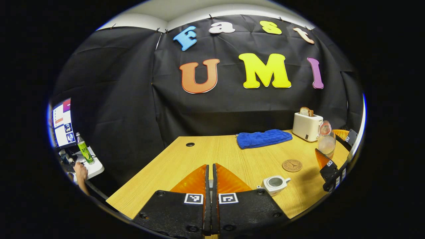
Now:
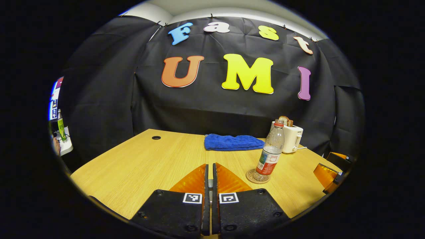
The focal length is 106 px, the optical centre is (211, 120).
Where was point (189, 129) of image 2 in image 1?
[219, 131]
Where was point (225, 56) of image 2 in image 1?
[240, 56]
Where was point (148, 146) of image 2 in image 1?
[186, 154]
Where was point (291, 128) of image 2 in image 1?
[312, 118]
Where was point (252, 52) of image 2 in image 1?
[263, 49]
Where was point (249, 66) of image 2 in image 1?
[265, 63]
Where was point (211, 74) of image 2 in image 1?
[230, 75]
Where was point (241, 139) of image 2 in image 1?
[270, 133]
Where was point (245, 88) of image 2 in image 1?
[266, 85]
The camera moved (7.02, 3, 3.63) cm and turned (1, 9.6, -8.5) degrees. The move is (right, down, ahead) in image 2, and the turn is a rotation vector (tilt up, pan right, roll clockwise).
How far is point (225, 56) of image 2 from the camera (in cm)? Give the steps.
Match in image 1: (240, 56)
Lens distortion: too large to triangulate
Depth ≈ 60.3 cm
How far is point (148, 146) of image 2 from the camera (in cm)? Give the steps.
Match in image 1: (186, 154)
Lens distortion: too large to triangulate
Depth ≈ 43.6 cm
